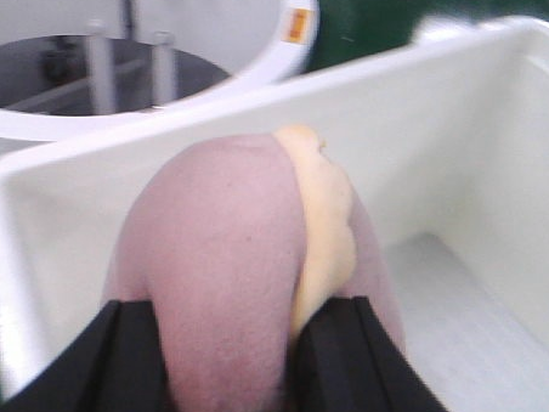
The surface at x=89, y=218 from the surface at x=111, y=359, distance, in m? I'd say 0.24 m.
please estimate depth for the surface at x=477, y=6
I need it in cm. I'd say 89 cm.
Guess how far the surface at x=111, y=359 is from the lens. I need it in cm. 9 cm.
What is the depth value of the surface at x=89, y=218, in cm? Approximately 32 cm.
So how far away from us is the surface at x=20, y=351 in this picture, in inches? It's about 9 in away.
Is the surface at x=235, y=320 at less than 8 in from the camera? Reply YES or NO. YES
